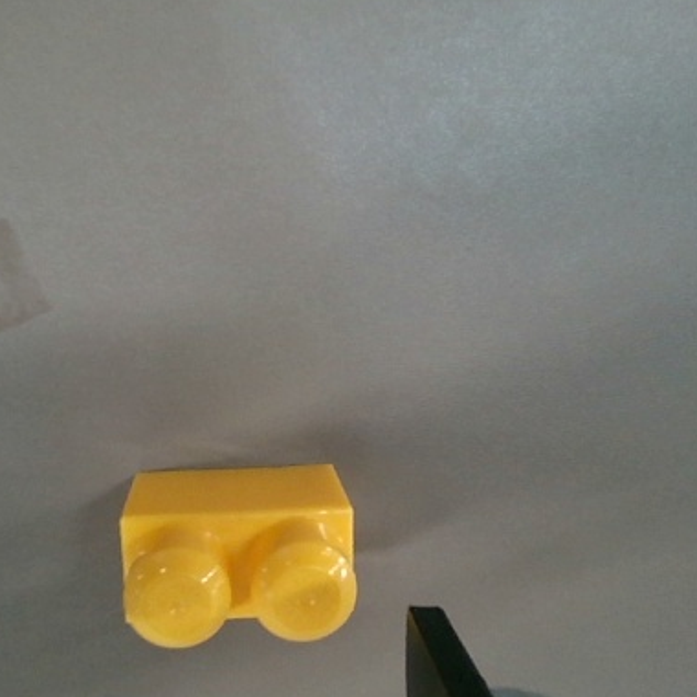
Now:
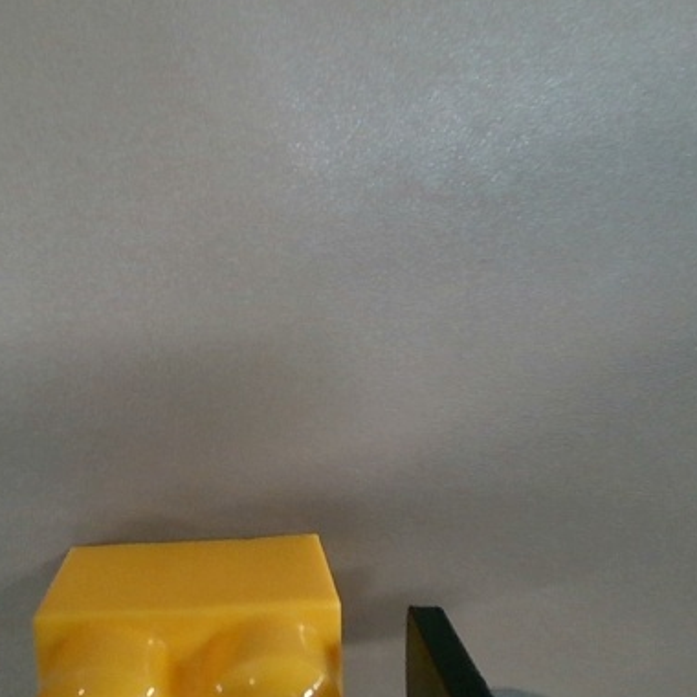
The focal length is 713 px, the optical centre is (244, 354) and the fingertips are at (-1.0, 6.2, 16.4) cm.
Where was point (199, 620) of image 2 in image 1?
[243, 521]
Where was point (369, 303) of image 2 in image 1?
[377, 281]
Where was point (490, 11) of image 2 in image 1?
[479, 46]
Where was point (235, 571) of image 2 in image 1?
[269, 488]
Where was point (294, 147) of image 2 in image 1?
[319, 156]
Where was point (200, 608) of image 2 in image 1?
[244, 513]
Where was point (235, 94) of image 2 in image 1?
[273, 112]
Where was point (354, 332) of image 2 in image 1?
[365, 304]
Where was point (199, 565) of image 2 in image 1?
[240, 485]
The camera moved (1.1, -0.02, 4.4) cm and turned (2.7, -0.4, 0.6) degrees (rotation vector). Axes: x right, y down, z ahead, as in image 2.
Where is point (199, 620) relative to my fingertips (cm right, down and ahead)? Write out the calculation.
Same point in image 1: (243, 521)
Lens distortion: small
Without the rotation = (243, 521) rotated by (-2.7, 0.4, -0.6) degrees = (250, 557)
Shift in y = 557 - 620 = -63 px
Pixels from centre = 557 - 354 = 203 px
Depth = (focal length · move down - pixels from centre · move ahead) / shift = (713 · (-0.02) - 203 · 4.4) / (-63) = (-14.26 - 893.2) / (-63) = -907.46 / (-63) = 14.4 cm
Right of the camera = (x - centre x) · depth / focal length = (199 - 244) · 14.4 / 713 = -0.9 cm
Down from the camera = (y - centre y) · depth / focal length = (620 - 354) · 14.4 / 713 = 5.4 cm
Offset = (right, down, depth) - fingertips = (-0.9, 5.4, 14.4) - (-1.0, 6.2, 16.4) = (0.1, -0.8, -2.0) cm
Between the fingers? maybe
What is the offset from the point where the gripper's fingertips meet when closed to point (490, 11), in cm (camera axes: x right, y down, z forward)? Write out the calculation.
Same point in image 1: (479, 46)
Lens distortion: small
Without the rotation = (479, 46) rotated by (-2.7, 0.4, -0.6) degrees = (477, 82)
Shift in y = 82 - 11 = 71 px
Pixels from centre = 82 - 354 = -272 px
Depth = (focal length · move down - pixels from centre · move ahead) / shift = (713 · (-0.02) - (-272) · 4.4) / 71 = (-14.26 - (-1196.8)) / 71 = 1182.54 / 71 = 16.7 cm
Right of the camera ≈ 5.9 cm
Down from the camera ≈ -8.2 cm
Offset = (right, down, depth) - fingertips = (5.9, -8.2, 16.7) - (-1.0, 6.2, 16.4) = (6.9, -14.4, 0.3) cm
Between the fingers? no
